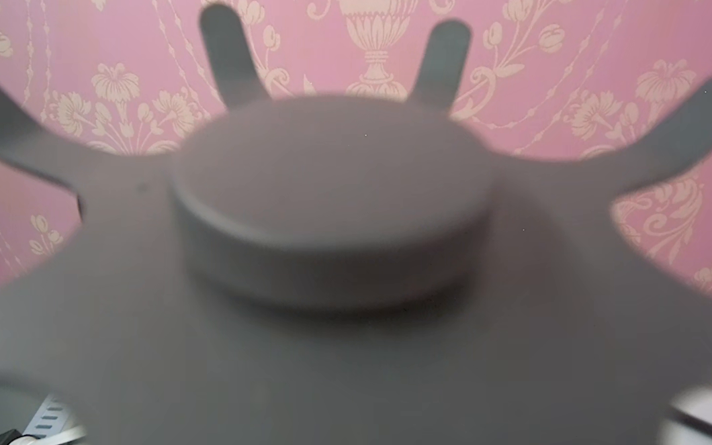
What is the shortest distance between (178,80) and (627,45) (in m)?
0.44

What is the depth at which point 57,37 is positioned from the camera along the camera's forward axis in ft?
1.46

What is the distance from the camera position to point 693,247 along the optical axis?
0.57 meters

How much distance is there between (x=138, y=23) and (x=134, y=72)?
0.153 ft

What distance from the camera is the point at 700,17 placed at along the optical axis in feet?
1.46

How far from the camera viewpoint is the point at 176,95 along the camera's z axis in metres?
0.47

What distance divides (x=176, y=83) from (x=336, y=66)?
169 millimetres

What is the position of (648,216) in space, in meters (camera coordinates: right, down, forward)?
(0.325, -0.005, 0.543)

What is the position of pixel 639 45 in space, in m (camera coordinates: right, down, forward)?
(0.262, -0.153, 0.456)

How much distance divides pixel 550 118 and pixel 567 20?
8.7 centimetres

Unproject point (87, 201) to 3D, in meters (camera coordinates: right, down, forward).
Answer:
(-0.048, -0.004, 0.077)

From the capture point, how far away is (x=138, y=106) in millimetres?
478

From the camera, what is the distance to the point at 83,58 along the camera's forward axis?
454mm

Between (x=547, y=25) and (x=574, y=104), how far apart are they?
0.268ft

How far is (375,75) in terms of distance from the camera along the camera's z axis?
466mm

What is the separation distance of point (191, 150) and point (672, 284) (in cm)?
7.4

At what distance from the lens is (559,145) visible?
19.75 inches

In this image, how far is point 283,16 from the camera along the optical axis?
438mm
